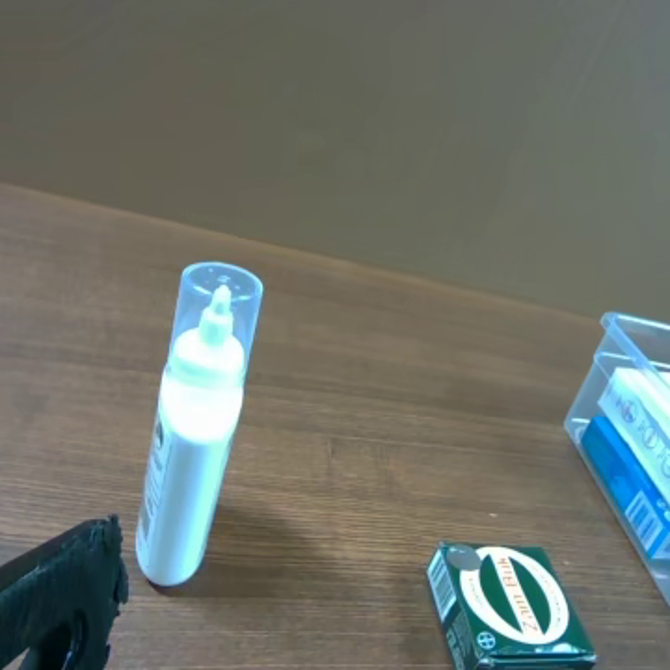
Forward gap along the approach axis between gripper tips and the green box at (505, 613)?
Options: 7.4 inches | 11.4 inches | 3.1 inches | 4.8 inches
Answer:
4.8 inches
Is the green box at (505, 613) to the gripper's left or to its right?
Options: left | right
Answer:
right
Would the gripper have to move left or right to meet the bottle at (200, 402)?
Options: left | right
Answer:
left
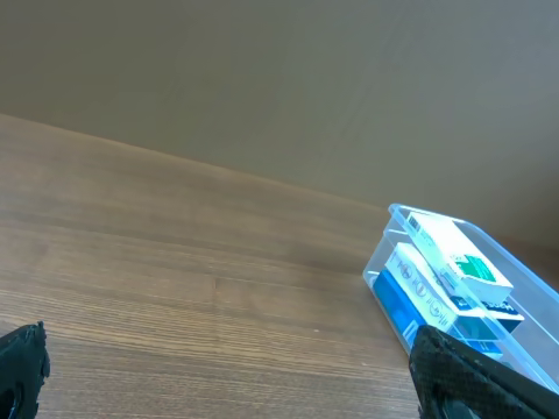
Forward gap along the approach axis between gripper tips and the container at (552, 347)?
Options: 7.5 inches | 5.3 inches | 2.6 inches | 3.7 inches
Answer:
7.5 inches
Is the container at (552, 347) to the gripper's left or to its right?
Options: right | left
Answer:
right
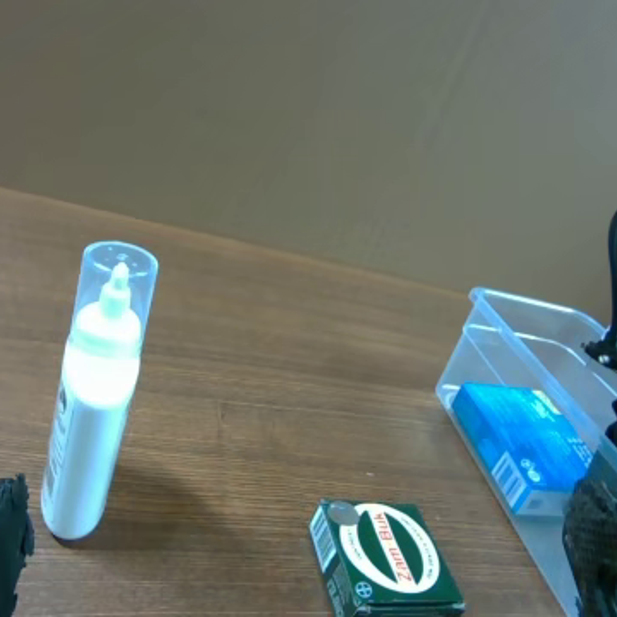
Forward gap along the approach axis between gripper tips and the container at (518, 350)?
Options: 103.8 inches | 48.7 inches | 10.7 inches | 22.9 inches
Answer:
10.7 inches
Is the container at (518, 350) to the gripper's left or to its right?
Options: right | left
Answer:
right
